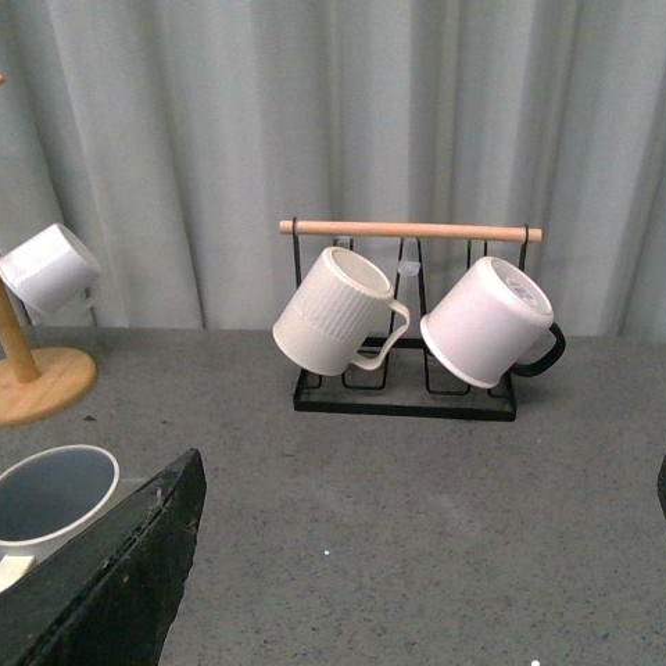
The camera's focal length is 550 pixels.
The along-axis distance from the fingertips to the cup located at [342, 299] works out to 35.6 centimeters.
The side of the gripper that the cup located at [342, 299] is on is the left.
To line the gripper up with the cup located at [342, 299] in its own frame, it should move 3.8 centimeters to the left and 14.0 centimeters down.
